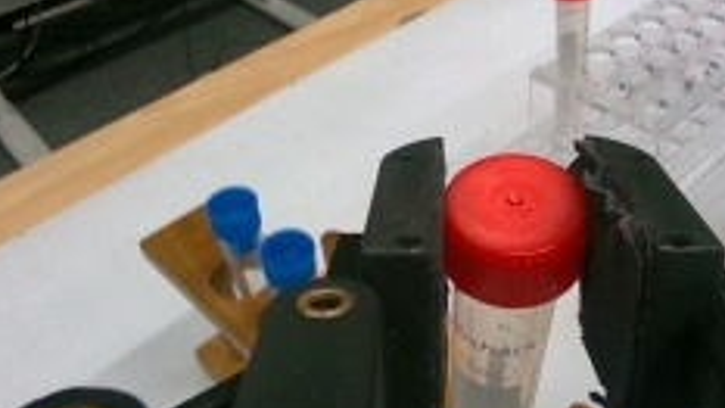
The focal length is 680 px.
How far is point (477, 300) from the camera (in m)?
0.09
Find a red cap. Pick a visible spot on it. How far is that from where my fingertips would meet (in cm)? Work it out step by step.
Where the fingertips would meet: pixel (505, 220), depth ≈ 11.4 cm
Red cap: pixel (514, 200), depth ≈ 8.6 cm
Ahead = object depth - fingertip depth = 8.6 - 11.4 = -2.8 cm
Right of the fingertips ≈ -0.1 cm
Down from the fingertips ≈ -0.4 cm
Distance = √(ahead² + right² + down²) = √((-2.8)² + (-0.1)² + (-0.4)²) = 2.8 cm
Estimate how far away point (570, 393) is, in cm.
29.2
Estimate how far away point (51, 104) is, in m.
1.67
